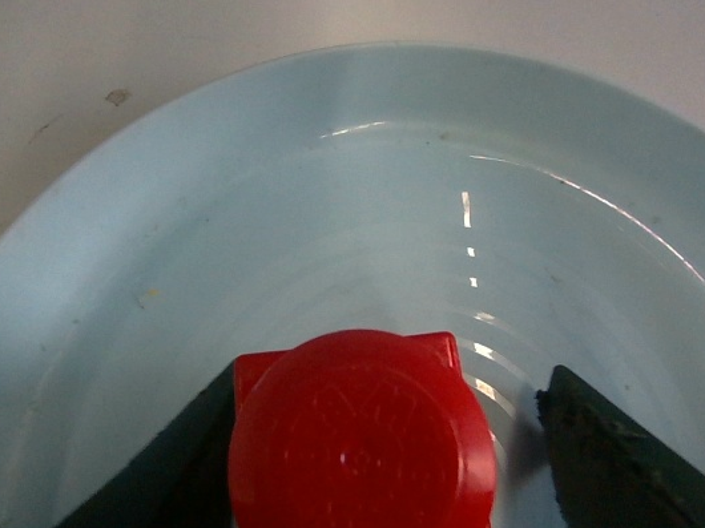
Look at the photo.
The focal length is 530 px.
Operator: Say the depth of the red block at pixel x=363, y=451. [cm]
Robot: I'd say 6.5 cm.
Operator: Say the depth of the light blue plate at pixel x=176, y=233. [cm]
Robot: I'd say 12.1 cm.
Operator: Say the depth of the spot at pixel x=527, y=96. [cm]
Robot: I'd say 12.4 cm.
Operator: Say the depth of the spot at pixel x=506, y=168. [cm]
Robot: I'd say 12.8 cm.
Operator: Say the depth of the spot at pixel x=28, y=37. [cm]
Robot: I'd say 14.8 cm.
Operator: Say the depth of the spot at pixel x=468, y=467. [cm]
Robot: I'd say 6.6 cm.
